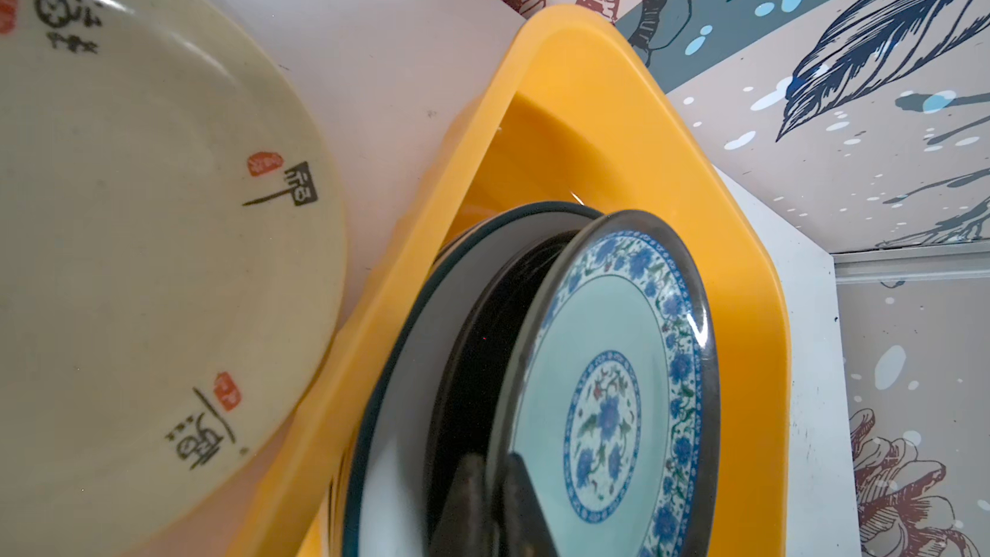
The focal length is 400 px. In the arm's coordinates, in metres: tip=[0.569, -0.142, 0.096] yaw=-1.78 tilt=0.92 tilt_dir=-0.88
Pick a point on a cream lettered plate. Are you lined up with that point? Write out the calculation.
Cream lettered plate: at (133, 219)
Going straight down, the gripper lands at: (359, 424)
Error right in the image ~ -0.073 m
Error up in the image ~ 0.062 m
Image right, in the arm's axes = (cos(yaw), sin(yaw)) = (cos(-1.78), sin(-1.78)) = (-0.208, -0.978)
Image up, in the arm's axes = (-sin(yaw), cos(yaw)) = (0.978, -0.208)
Move = error right * image right + error up * image up = -0.073 * (-0.208, -0.978) + 0.062 * (0.978, -0.208) = (0.076, 0.058) m
Goal = tip + move = (0.569, -0.142) + (0.076, 0.058) = (0.645, -0.084) m
Length of the move = sqrt(0.076**2 + 0.058**2) = 0.096 m
Lined up (within 0.02 m)? 0.096 >= 0.02, so no
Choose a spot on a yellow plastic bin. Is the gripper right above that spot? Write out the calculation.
Yellow plastic bin: at (571, 130)
Going straight down, the gripper lands at: (359, 424)
Error right in the image ~ 0.081 m
Error up in the image ~ 0.120 m
Image right, in the arm's axes = (cos(yaw), sin(yaw)) = (cos(-1.78), sin(-1.78)) = (-0.208, -0.978)
Image up, in the arm's axes = (-sin(yaw), cos(yaw)) = (0.978, -0.208)
Move = error right * image right + error up * image up = 0.081 * (-0.208, -0.978) + 0.120 * (0.978, -0.208) = (0.101, -0.104) m
Goal = tip + move = (0.569, -0.142) + (0.101, -0.104) = (0.670, -0.246) m
Length of the move = sqrt(0.101**2 + (-0.104)**2) = 0.145 m
Lined up (within 0.02 m)? 0.145 >= 0.02, so no
